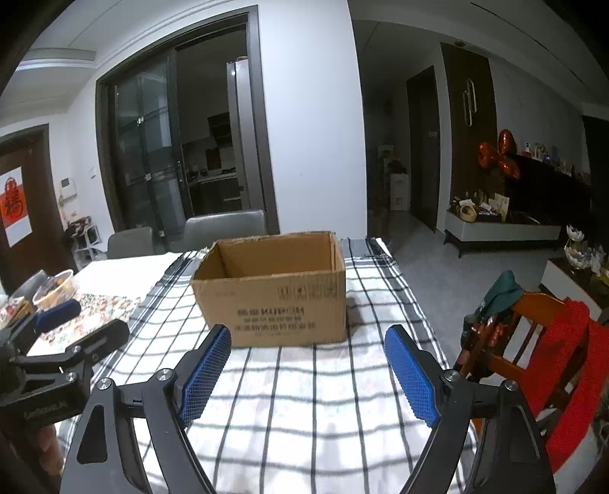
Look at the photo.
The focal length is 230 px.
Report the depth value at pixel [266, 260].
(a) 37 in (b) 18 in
(b)
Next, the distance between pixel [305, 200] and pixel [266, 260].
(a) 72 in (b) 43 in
(b)
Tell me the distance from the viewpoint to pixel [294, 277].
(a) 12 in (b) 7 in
(a)
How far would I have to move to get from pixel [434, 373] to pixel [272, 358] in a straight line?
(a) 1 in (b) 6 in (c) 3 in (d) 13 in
(d)
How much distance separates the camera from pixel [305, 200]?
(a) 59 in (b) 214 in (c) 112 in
(a)
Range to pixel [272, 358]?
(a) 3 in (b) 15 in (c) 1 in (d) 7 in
(b)
